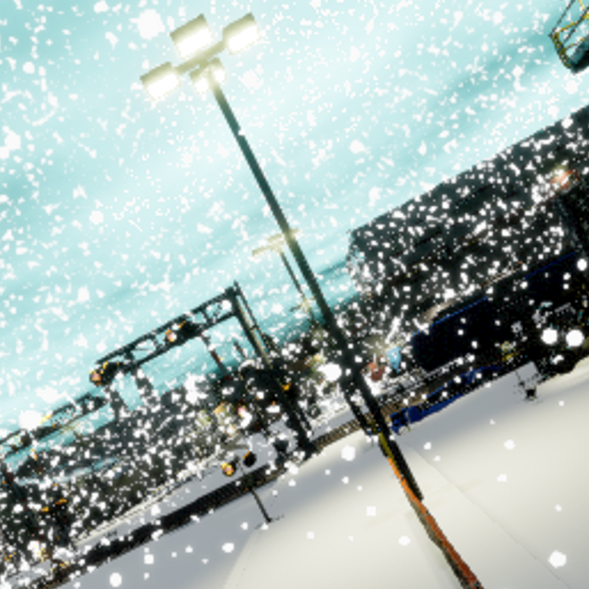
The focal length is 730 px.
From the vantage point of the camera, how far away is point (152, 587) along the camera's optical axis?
69.2 ft

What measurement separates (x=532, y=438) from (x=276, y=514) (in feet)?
29.6

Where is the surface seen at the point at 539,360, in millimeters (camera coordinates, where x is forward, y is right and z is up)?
(24832, 8133, -2472)

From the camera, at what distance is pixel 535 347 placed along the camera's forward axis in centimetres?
2339

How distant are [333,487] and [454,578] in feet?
42.6

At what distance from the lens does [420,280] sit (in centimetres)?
7695

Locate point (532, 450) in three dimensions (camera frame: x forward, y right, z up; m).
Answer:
(14.94, 4.90, -3.32)

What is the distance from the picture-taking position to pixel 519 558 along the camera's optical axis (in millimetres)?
8773

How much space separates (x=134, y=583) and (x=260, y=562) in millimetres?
10056

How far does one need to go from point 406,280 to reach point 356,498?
186 ft

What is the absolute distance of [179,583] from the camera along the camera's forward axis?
19657 mm

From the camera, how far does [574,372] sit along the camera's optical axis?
22.5m

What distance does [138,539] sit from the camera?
35.6 m

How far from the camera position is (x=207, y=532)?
27.6m

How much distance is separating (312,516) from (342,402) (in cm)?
5639

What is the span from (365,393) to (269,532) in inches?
264

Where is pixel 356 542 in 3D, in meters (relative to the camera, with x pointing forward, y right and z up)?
(13.57, 1.21, -4.86)

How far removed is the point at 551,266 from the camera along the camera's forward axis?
34.6 m
